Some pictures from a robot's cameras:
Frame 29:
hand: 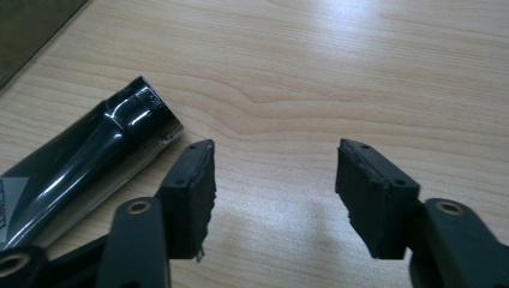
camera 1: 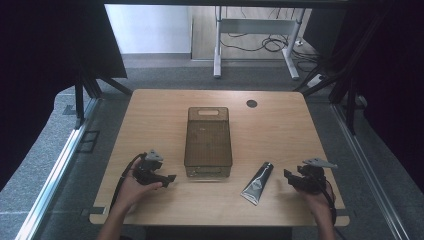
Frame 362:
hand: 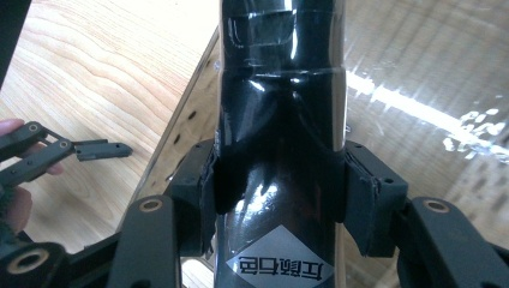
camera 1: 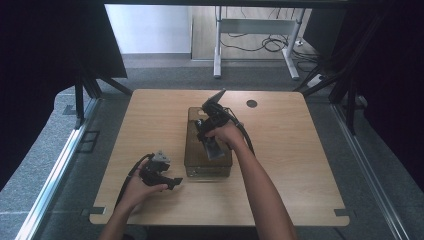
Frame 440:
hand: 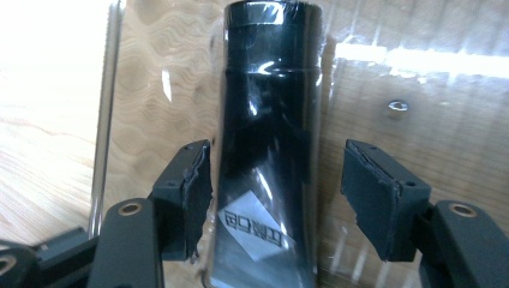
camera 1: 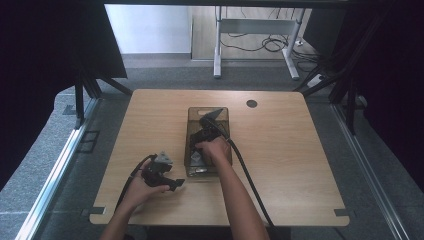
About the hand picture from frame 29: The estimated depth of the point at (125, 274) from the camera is 4.8 cm.
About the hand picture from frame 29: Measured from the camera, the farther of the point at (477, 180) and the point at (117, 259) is the point at (477, 180).
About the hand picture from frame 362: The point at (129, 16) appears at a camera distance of 24.1 cm.
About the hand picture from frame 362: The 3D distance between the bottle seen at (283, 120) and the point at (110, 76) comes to 23.7 cm.
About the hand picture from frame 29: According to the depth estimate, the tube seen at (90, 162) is 12.7 cm from the camera.
